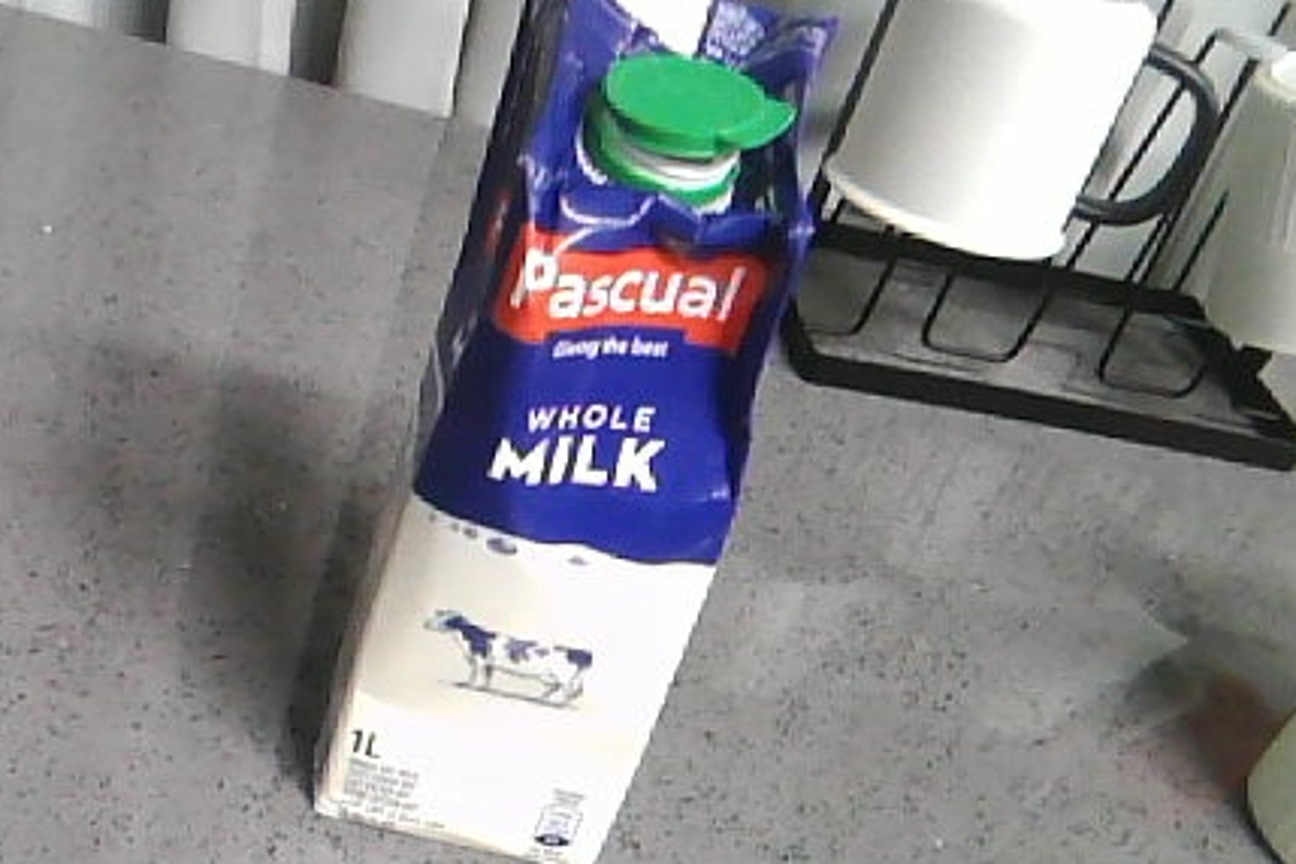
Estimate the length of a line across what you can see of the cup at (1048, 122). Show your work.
True span ≈ 13.1 cm
Endpoints: (877, 53), (1191, 180)
Span in pixels = √((1191 - 877)² + (180 - 53)²) = 339 px
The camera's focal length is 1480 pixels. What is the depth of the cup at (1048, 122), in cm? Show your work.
Depth = focal length × true span / span in pixels = 1480 × 13.1 / 339 = 57.2 cm
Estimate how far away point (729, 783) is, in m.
0.427
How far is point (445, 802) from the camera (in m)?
0.370
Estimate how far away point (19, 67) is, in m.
0.661
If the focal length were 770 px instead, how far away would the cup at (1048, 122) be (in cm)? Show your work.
Depth = focal length × true span / span in pixels = 770 × 13.1 / 339 = 29.8 cm
